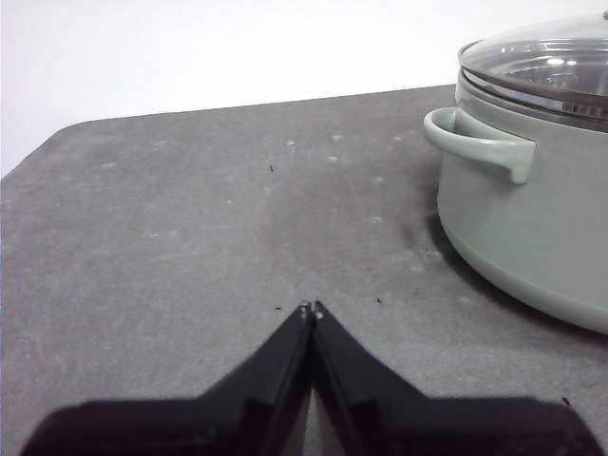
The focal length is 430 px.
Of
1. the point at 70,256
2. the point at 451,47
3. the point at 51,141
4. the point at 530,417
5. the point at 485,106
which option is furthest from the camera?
the point at 451,47

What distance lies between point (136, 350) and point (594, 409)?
0.270 m

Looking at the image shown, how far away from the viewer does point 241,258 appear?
14.30 inches

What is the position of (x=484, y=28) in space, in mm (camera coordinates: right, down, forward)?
(295, -340, 737)

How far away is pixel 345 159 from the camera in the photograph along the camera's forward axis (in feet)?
1.728

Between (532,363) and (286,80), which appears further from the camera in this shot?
(286,80)

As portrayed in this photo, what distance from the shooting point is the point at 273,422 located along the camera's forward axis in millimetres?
73

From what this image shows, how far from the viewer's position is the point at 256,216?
16.66 inches

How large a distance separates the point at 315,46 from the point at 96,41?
349 mm

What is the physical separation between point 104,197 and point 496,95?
16.21 inches

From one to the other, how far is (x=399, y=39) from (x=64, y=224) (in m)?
0.588

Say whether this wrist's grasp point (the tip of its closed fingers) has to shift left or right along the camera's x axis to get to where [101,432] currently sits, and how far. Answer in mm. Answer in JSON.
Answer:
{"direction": "left", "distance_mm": 25}

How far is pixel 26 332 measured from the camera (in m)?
0.305

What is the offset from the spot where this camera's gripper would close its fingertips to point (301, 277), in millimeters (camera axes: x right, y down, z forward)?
(-7, 12, 204)

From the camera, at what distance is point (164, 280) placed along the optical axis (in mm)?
346

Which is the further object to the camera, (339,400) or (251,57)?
(251,57)

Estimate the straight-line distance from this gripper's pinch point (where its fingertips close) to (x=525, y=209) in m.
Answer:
0.167

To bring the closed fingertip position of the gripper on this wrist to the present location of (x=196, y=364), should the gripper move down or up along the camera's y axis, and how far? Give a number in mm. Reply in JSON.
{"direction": "down", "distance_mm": 58}

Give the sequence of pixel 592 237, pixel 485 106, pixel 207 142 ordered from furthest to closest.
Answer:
pixel 207 142, pixel 485 106, pixel 592 237

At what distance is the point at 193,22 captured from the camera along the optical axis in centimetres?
68.5

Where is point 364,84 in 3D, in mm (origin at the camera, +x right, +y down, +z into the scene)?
(94, -257, 766)

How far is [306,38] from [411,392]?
72.4 centimetres

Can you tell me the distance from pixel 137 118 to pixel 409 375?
66.2 cm

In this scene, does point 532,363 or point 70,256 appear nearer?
point 532,363

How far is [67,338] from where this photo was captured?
0.298 meters

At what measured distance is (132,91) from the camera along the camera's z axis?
2.386 ft

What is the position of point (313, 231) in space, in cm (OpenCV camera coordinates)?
(0.3, 0.2, 39.2)
